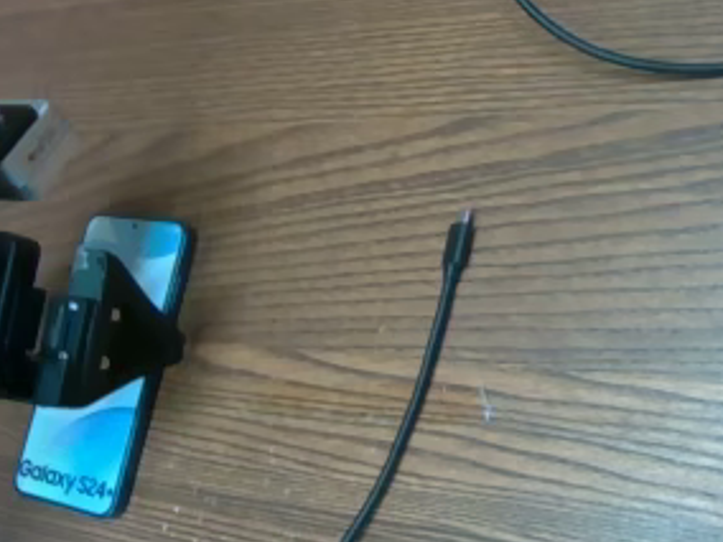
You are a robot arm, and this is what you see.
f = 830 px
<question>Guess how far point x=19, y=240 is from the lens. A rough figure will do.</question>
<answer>0.36m.</answer>
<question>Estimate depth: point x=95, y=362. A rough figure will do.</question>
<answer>0.37m.</answer>
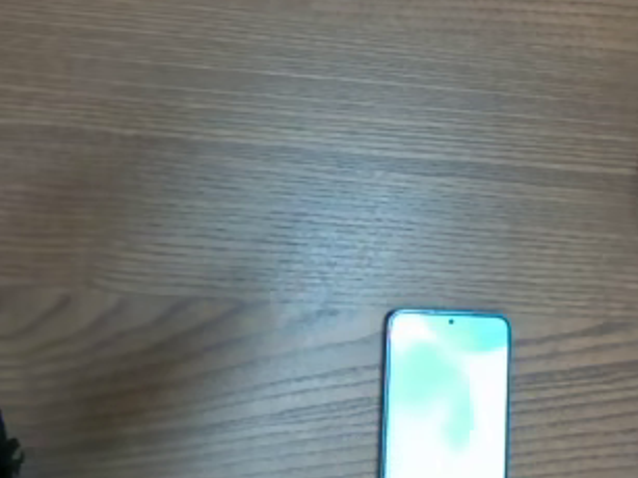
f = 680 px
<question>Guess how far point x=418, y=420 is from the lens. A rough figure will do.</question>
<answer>0.39m.</answer>
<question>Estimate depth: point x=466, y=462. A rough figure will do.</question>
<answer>0.39m.</answer>
